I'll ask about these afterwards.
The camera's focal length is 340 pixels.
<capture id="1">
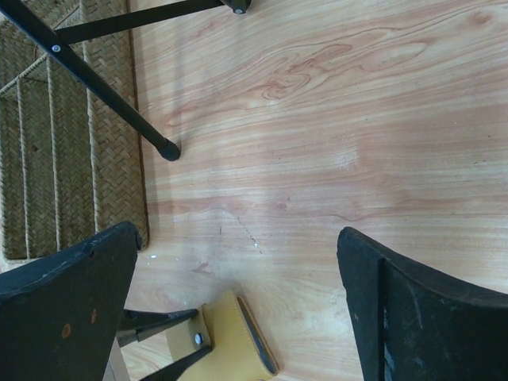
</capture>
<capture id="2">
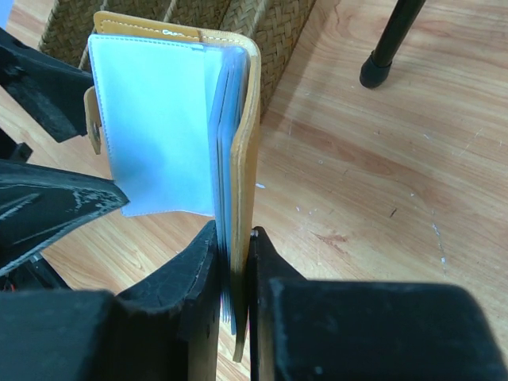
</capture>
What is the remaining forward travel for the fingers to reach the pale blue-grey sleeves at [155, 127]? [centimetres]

4.5 centimeters

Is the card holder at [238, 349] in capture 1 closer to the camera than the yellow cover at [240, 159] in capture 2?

No

